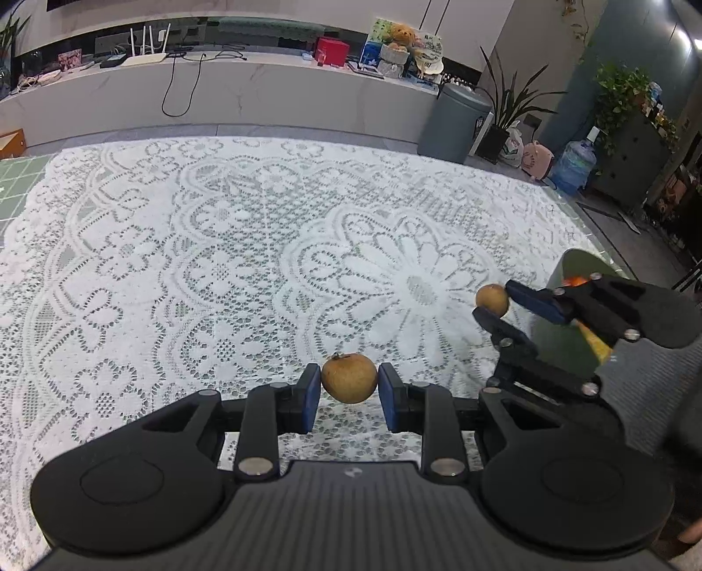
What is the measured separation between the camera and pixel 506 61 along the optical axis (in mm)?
1439

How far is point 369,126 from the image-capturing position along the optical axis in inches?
57.02

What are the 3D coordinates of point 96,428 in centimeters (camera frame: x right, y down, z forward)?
(-16.4, 8.6, 14.7)

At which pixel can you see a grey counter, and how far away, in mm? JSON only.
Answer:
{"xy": [220, 97], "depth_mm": 1128}

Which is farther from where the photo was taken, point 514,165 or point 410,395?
point 514,165

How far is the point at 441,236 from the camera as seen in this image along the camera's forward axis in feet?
1.198

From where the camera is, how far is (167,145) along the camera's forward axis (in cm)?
35.1

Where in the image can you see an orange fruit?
(575, 280)

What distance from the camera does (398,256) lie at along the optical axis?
317 millimetres

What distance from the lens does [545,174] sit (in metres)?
1.830

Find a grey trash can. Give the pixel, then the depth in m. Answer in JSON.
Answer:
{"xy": [457, 124], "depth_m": 1.295}

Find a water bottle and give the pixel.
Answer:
(573, 168)

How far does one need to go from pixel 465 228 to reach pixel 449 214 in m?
0.028

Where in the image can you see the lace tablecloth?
[220,264]

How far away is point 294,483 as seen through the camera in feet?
0.180

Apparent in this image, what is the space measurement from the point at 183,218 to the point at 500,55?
2035mm

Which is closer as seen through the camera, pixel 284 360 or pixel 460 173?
pixel 284 360

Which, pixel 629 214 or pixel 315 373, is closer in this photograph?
pixel 315 373

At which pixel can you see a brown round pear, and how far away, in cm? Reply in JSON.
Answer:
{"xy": [349, 378], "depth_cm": 14.2}

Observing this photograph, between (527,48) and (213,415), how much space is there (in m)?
2.294

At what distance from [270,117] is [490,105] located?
101.2 cm

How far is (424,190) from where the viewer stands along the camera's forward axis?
1.396 feet

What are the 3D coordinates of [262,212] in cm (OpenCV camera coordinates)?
(-9.0, -8.0, 31.1)
